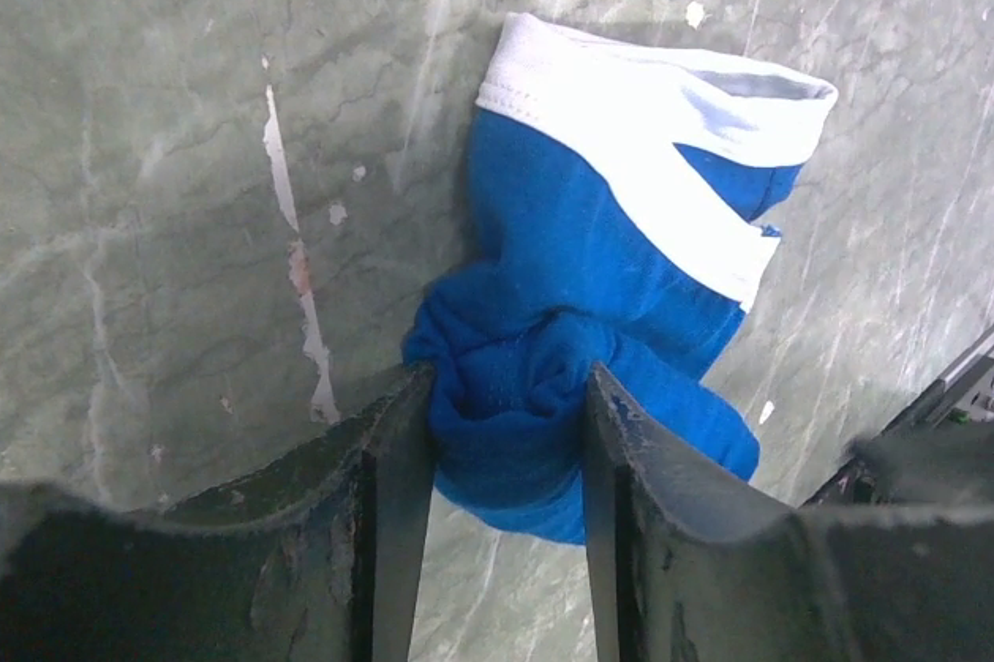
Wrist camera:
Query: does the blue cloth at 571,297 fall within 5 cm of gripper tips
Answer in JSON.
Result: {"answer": true}
